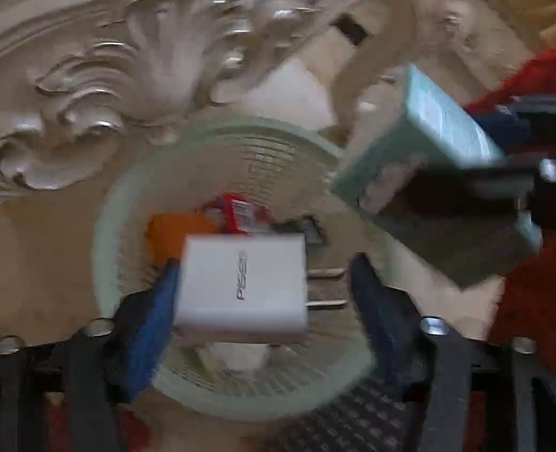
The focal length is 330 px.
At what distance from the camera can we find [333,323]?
317 mm

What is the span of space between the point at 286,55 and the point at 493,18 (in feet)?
2.19

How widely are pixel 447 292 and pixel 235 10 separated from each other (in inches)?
23.08

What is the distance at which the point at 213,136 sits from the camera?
0.28m

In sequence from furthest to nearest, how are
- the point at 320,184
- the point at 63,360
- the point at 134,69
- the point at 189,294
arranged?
the point at 320,184 > the point at 134,69 > the point at 189,294 > the point at 63,360

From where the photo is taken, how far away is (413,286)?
539mm

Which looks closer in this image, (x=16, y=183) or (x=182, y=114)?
(x=16, y=183)

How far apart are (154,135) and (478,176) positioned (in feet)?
0.61

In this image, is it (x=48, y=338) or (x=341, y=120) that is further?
(x=341, y=120)

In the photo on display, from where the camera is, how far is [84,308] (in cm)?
39.6

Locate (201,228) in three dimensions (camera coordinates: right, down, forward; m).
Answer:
(-0.074, 0.003, 0.314)

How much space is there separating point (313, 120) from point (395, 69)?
20.8 cm

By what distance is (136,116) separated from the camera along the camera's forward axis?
16.5 cm

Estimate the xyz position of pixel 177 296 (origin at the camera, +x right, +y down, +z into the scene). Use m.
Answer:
(-0.031, 0.023, 0.098)

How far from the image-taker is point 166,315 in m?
0.09

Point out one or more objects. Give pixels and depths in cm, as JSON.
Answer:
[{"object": "pale green waste basket", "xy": [116, 211], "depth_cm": 23.3}, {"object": "teal box", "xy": [420, 147], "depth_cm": 9.0}, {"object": "carved cream table apron", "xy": [158, 62], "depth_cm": 13.9}, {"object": "white PISEN charger", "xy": [242, 289], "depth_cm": 9.8}]

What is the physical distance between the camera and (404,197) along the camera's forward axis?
3.99 inches

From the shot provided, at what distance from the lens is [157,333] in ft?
0.28
